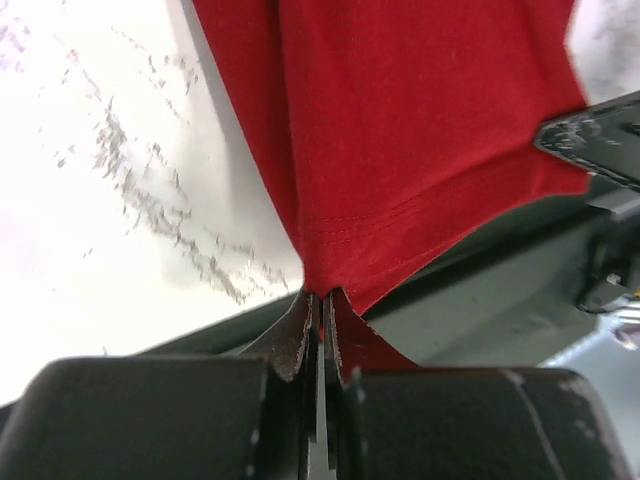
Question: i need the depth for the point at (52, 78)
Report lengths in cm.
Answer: 11.2 centimeters.

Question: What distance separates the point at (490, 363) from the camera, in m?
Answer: 0.273 meters.

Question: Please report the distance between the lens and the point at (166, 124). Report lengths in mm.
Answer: 130 millimeters.

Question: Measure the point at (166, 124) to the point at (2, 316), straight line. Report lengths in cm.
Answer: 8.4 centimeters.

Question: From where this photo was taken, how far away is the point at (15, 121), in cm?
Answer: 11.2 centimeters.

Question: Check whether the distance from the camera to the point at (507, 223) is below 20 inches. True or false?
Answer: True.

